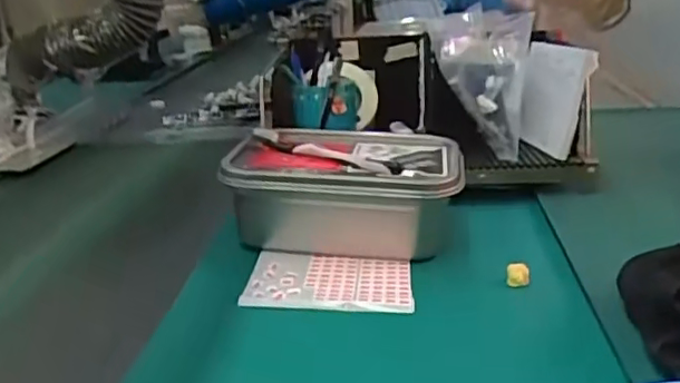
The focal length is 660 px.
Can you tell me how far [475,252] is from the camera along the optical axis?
633 mm

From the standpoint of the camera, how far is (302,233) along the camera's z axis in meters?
0.648

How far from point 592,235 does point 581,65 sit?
0.211 metres

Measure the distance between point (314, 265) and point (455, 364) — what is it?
0.564ft

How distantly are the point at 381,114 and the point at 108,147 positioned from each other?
470 mm

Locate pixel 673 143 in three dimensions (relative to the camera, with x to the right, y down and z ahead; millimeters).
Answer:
(463, -67, 909)

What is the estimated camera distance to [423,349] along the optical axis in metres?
0.557

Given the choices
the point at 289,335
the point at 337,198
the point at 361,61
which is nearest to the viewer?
the point at 289,335

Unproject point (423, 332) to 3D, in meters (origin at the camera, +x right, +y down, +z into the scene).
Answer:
(0.072, 0.121, 0.564)

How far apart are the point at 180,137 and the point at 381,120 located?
0.333 meters

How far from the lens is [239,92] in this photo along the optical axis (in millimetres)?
1214

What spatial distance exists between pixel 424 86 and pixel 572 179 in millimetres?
278

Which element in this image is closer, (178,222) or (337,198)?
(337,198)

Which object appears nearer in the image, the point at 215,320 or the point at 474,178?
the point at 215,320

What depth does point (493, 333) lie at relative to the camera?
0.566 metres

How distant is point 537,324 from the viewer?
0.566 metres

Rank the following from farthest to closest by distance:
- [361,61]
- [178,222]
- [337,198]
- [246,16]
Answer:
1. [246,16]
2. [361,61]
3. [178,222]
4. [337,198]

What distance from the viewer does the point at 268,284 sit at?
1.991 feet

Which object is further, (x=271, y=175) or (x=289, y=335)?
(x=271, y=175)

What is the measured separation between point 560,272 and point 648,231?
29.6 centimetres

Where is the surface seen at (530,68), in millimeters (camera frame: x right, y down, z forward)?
(245, -159, 846)

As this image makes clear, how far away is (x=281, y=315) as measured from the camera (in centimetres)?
56.2

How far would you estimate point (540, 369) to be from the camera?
53.4cm
